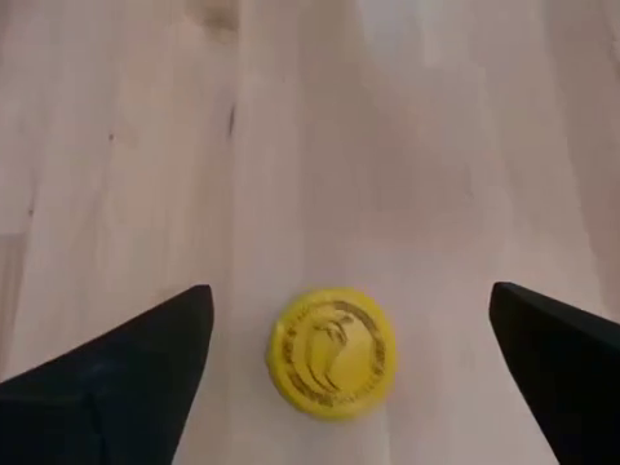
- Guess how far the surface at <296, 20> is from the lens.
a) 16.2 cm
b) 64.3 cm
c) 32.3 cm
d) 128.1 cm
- c
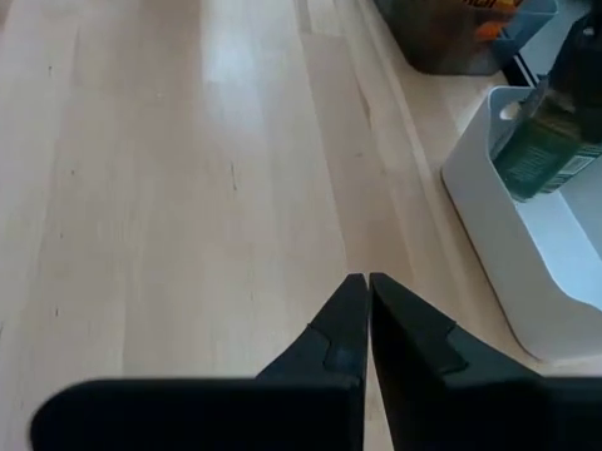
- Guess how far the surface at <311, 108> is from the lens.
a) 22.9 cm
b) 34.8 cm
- b
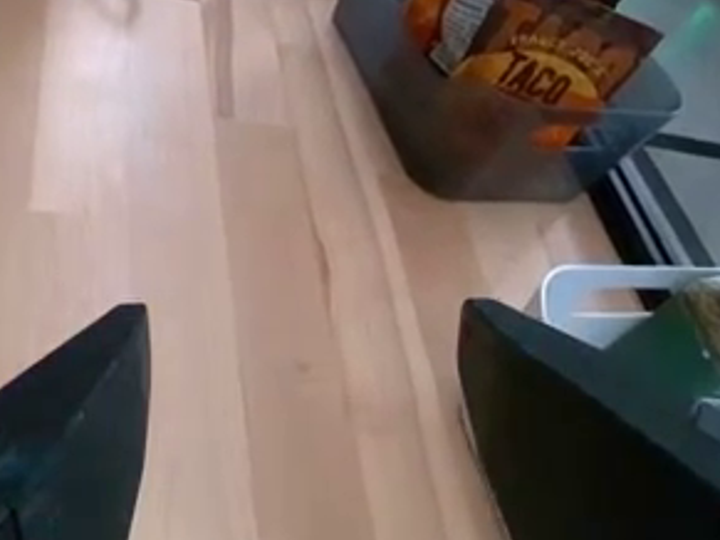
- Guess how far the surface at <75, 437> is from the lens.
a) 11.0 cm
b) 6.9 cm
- b
